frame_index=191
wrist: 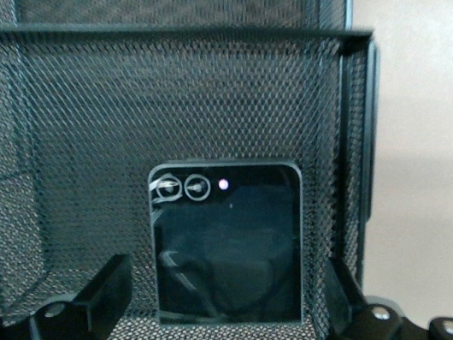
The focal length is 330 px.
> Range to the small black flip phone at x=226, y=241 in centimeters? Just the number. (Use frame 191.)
15.7
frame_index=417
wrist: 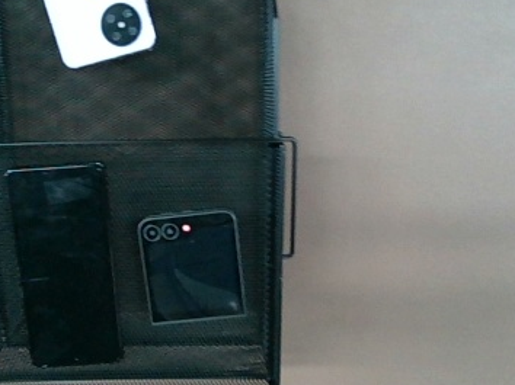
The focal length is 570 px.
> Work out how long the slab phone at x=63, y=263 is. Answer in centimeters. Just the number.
15.3
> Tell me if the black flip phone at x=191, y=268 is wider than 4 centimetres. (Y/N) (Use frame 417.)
Y
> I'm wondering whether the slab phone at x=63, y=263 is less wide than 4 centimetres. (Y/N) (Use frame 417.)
N
